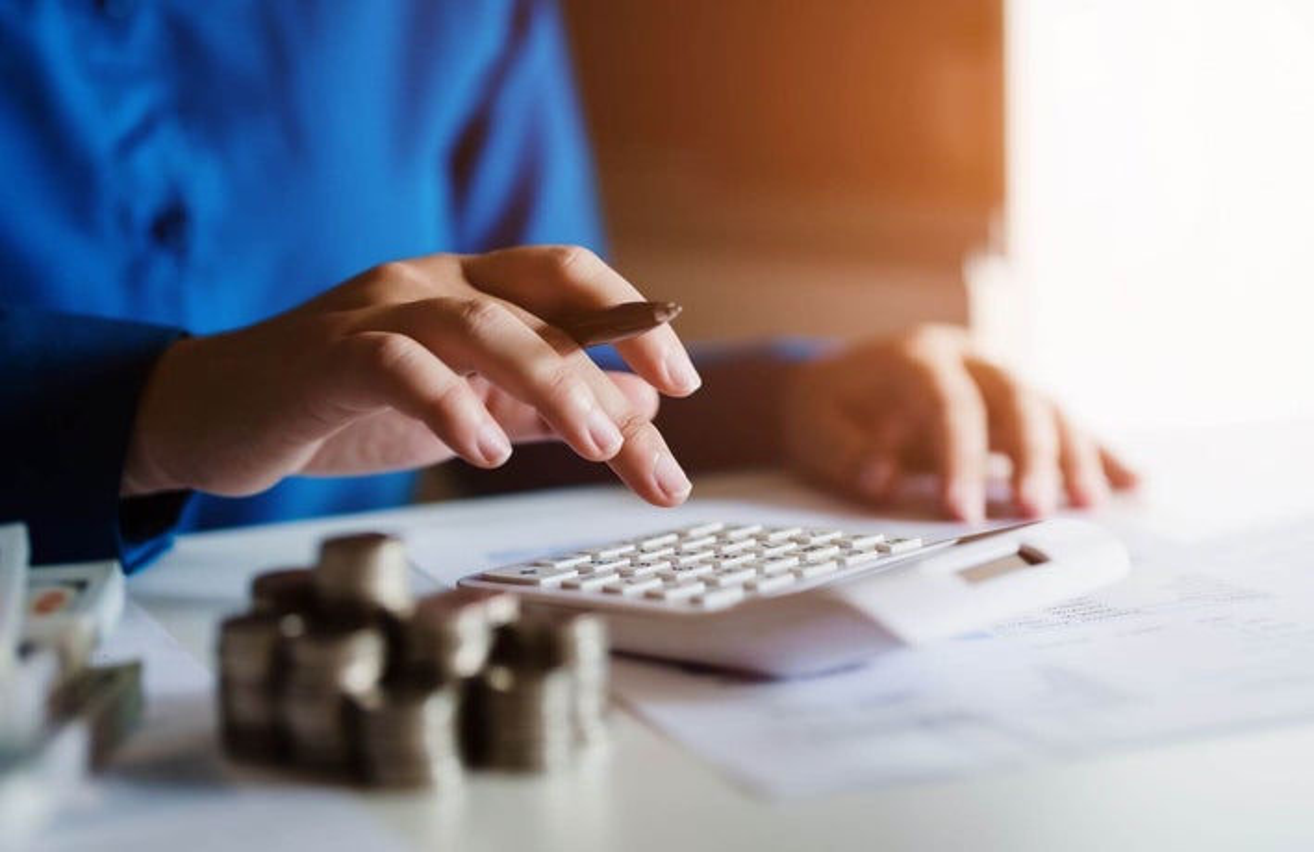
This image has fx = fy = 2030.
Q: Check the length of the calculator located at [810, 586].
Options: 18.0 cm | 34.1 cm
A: 18.0 cm
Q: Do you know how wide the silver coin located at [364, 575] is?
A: 2.2 cm
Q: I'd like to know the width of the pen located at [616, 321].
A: 1.0 cm
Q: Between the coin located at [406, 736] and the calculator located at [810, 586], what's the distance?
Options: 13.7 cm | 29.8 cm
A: 13.7 cm
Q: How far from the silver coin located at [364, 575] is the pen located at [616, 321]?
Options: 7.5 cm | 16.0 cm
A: 16.0 cm
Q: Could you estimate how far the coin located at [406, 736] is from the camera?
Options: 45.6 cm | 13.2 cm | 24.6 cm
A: 45.6 cm
